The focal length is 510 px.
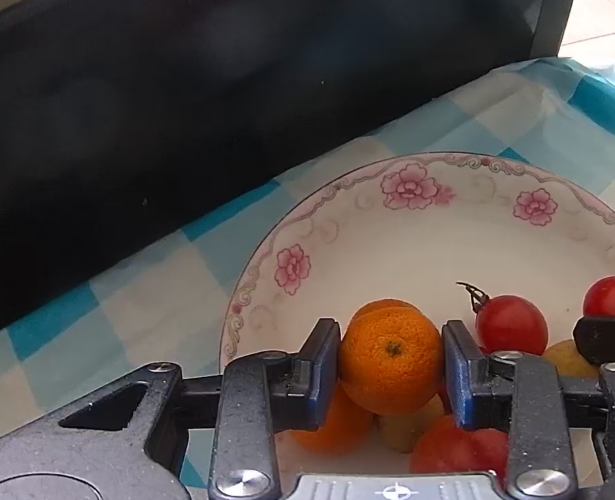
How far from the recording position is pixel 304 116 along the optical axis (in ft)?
0.820

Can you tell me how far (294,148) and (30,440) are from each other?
0.211 metres

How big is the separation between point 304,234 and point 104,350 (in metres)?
0.111

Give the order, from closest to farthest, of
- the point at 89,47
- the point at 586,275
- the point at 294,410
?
the point at 294,410, the point at 89,47, the point at 586,275

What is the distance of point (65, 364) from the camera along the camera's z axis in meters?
0.225

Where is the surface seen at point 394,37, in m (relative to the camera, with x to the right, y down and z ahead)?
(0.041, -0.107, 0.238)

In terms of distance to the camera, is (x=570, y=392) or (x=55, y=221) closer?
(x=570, y=392)

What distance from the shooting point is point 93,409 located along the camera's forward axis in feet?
0.293

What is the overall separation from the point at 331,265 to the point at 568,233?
0.108 metres

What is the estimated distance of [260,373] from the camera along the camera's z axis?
10.4cm

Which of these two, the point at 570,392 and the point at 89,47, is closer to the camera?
the point at 570,392

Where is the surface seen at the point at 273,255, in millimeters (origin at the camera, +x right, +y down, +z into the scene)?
(-14, 2, 210)

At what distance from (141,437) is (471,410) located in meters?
0.066

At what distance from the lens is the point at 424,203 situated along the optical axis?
0.752 feet

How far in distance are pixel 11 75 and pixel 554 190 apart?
23.3 cm

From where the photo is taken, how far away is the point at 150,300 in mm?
239

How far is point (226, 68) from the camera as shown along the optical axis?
0.683 feet

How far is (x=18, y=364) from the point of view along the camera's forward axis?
0.226 metres

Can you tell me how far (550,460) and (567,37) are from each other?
922 mm

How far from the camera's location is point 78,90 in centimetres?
18.2

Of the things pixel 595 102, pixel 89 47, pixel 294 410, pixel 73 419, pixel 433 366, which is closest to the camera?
pixel 73 419

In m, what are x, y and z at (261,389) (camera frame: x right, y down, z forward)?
(-0.009, 0.027, 0.096)
